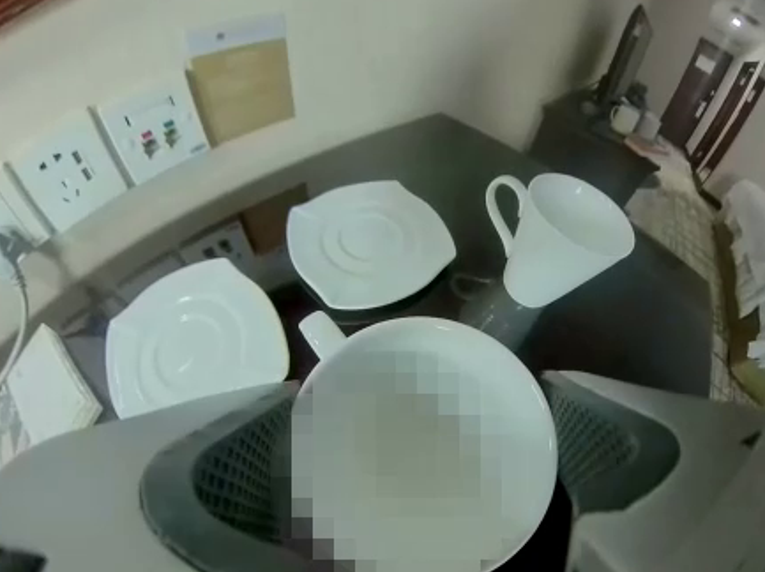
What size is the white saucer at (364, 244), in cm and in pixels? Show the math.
Physical size ≈ 13.9 cm
Edge pixels: (300, 276), (435, 212)
Apparent size = sqrt((435 - 300)^2 + (276 - 212)^2) = 149 px
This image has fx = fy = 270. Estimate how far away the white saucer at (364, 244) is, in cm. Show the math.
Distance = focal length * physical size / apparent size = 270 * 13.9 / 149 = 25.2 cm
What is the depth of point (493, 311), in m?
0.219
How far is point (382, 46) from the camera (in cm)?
31.5
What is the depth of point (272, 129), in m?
0.280
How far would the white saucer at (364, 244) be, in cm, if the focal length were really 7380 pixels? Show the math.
Distance = focal length * physical size / apparent size = 7380 * 13.9 / 149 = 688.5 cm
